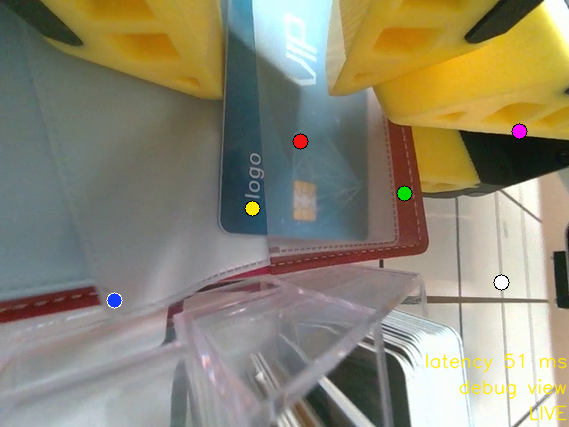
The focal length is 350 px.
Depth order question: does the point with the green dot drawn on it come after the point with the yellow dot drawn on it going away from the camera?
Yes

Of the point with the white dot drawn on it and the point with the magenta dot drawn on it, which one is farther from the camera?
The point with the white dot drawn on it

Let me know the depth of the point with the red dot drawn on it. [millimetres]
About 96 mm

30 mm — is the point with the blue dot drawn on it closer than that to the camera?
No

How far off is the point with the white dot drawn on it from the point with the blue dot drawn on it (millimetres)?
About 319 mm

